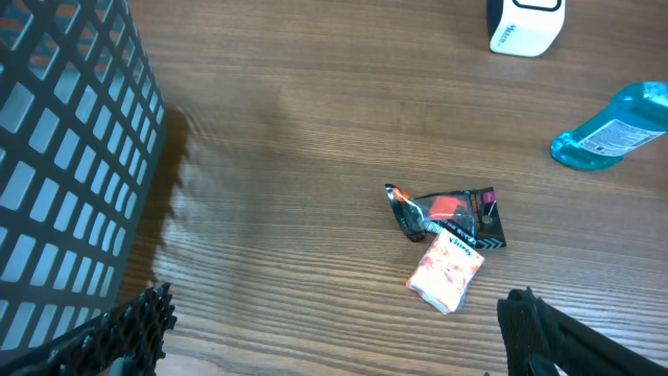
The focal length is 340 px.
Does the spot at column 445, row 42 lie farther from the camera than the spot at column 112, row 41?

yes

Does the spot at column 194, row 100 lie farther from the camera than the spot at column 75, row 253?

yes

How far do you reckon the spot at column 194, row 100 is from the spot at column 575, row 170? Give it in mm. Just the number.

512

Tell me: the spot at column 60, row 305 or the spot at column 575, row 170, which is nearer the camera?

spot at column 60, row 305

Distance from the spot at column 60, row 305 to the spot at column 445, row 42? Give it in mm. Just the number.

555

Compute the depth of the spot at column 33, row 122 in camera coordinates. Give it in mm. Just the number.

193

